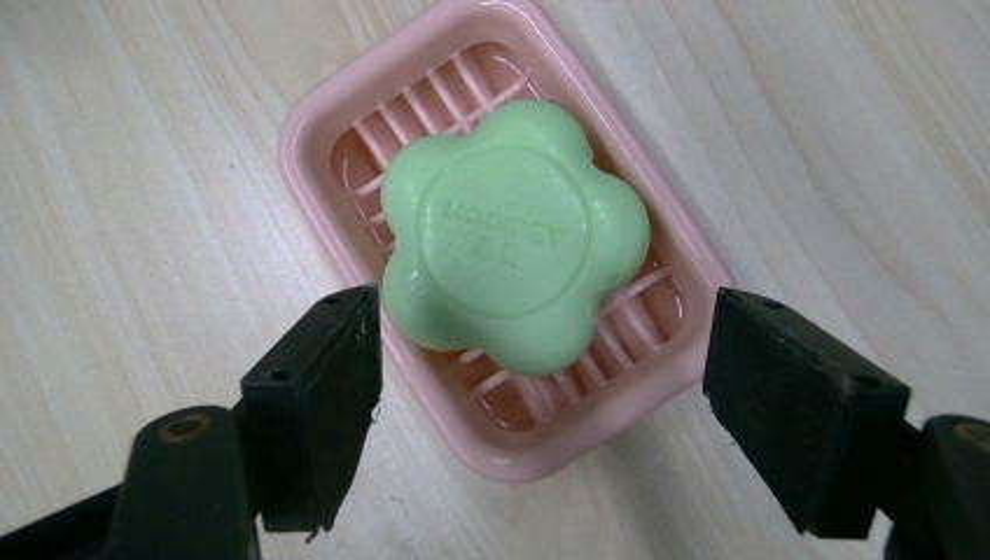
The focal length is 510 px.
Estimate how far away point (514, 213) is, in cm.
11.2
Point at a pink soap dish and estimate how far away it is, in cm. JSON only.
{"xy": [479, 54], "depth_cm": 15.1}
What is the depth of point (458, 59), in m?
0.147
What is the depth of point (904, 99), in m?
0.153
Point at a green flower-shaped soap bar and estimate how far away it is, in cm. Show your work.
Location: (521, 227)
Edges: (516, 103), (516, 372)
Apparent size = 372 − 103 = 269 px
True size ≈ 6.1 cm
Distance = focal length × true size / apparent size = 510 × 6.1 / 269 = 11.6 cm
